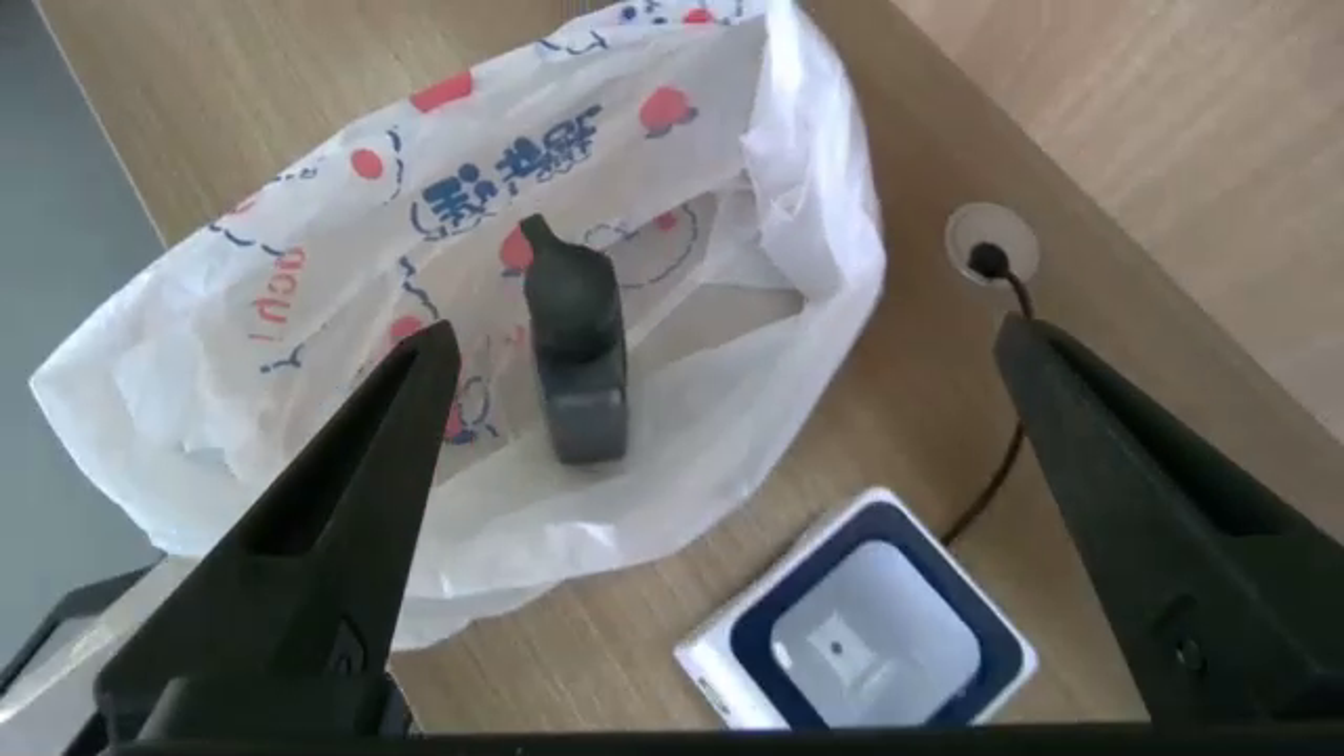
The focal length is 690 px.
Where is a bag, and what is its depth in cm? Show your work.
Location: (316, 274)
Edge pixels: (381, 110), (595, 571)
Span in pixels = sqrt((595 - 381)^2 + (571 - 110)^2) = 508 px
Physical span: about 19.3 cm
Distance = focal length * physical span / span in pixels = 690 * 19.3 / 508 = 26.2 cm
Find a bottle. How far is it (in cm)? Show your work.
Location: (572, 358)
Edge pixels: (532, 344), (625, 329)
Span in pixels = sqrt((625 - 532)^2 + (344 - 329)^2) = 94 px
Physical span: about 3.7 cm
Distance = focal length * physical span / span in pixels = 690 * 3.7 / 94 = 27.2 cm
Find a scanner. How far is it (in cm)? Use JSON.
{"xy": [862, 641], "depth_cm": 27.1}
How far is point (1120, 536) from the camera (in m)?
0.087
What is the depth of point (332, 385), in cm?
33.0
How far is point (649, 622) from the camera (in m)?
0.326
